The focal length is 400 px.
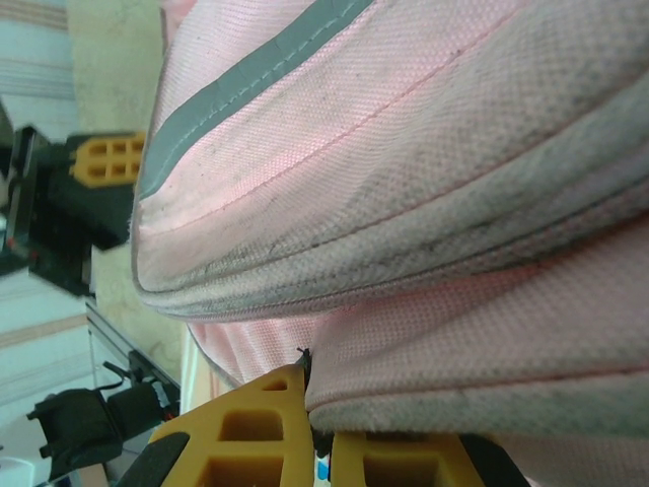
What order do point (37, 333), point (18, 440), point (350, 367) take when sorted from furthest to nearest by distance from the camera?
1. point (37, 333)
2. point (18, 440)
3. point (350, 367)

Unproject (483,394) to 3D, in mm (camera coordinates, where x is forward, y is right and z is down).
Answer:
(49, 20, 19)

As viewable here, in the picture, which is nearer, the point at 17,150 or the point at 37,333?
the point at 17,150

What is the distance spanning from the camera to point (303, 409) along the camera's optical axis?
0.07 m

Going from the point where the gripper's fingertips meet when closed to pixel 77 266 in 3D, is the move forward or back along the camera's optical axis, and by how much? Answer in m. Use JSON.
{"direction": "forward", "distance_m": 0.146}

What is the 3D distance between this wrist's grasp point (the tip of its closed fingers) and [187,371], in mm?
405

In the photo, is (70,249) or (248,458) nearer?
(248,458)

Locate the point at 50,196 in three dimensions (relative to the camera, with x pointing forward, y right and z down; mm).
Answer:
(229, -157, -26)

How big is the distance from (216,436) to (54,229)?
0.22m

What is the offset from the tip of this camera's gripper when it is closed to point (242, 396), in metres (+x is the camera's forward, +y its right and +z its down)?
(-0.020, -0.015, -0.005)

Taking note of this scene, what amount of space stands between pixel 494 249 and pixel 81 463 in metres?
0.56

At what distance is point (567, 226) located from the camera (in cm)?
4.7

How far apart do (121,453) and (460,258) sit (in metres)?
0.56

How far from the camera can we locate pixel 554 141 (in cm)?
4.4

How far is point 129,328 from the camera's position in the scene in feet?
2.04

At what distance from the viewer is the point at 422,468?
58 mm

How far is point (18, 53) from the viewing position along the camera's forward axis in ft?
1.96

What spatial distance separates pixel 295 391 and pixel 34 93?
750mm

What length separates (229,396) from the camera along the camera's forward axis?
0.244ft

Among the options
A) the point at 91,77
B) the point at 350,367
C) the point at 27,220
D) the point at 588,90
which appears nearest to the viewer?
the point at 588,90

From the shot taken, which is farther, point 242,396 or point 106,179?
point 106,179

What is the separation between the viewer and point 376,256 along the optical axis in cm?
5.9

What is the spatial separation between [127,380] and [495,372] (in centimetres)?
70.2

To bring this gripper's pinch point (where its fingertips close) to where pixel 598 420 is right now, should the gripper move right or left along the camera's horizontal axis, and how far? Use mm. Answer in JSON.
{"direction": "right", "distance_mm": 28}

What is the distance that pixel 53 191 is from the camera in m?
0.23

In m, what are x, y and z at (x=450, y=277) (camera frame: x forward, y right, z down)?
(0.058, 0.019, 0.005)

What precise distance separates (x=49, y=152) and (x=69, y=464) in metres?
0.38
